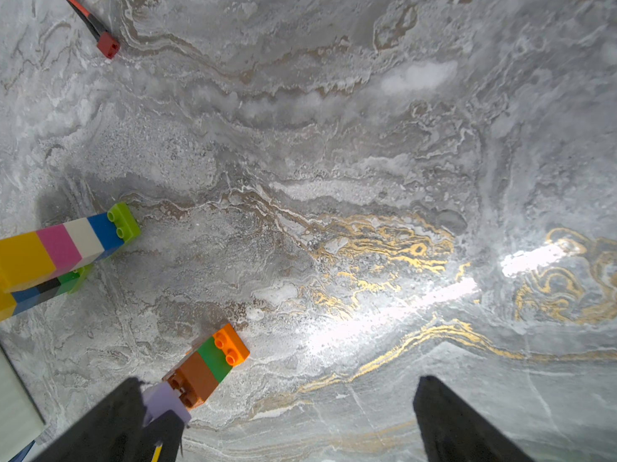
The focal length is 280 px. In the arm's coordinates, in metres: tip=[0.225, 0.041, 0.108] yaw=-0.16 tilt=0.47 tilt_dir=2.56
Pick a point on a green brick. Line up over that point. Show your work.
Green brick: pixel (210, 353)
Spot straight below the gripper: (351, 275)
Error right in the picture: about -0.106 m
Error up in the picture: about -0.078 m
Picture right, in the arm's axes = (cos(yaw), sin(yaw)) = (cos(-0.16), sin(-0.16)) = (0.987, -0.159)
Picture up, in the arm's axes = (-sin(yaw), cos(yaw)) = (0.159, 0.987)
Move = error right * picture right + error up * picture up = -0.106 * (0.987, -0.159) + (-0.078) * (0.159, 0.987) = (-0.117, -0.060) m
Target = tip + move = (0.225, 0.041) + (-0.117, -0.060) = (0.108, -0.019) m
Distance to move = sqrt((-0.117)^2 + (-0.060)^2) = 0.131 m
Lined up before moving (within 0.02 m)? 0.131 >= 0.02, so no
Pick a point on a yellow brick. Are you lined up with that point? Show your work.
Yellow brick: pixel (15, 257)
Spot straight below the gripper: (351, 275)
Error right in the picture: about -0.218 m
Error up in the picture: about 0.004 m
Picture right, in the arm's axes = (cos(yaw), sin(yaw)) = (cos(-0.16), sin(-0.16)) = (0.987, -0.159)
Picture up, in the arm's axes = (-sin(yaw), cos(yaw)) = (0.159, 0.987)
Move = error right * picture right + error up * picture up = -0.218 * (0.987, -0.159) + 0.004 * (0.159, 0.987) = (-0.215, 0.039) m
Target = tip + move = (0.225, 0.041) + (-0.215, 0.039) = (0.010, 0.080) m
Distance to move = sqrt((-0.215)^2 + 0.039^2) = 0.219 m
Lined up (within 0.02 m)? 0.219 >= 0.02, so no
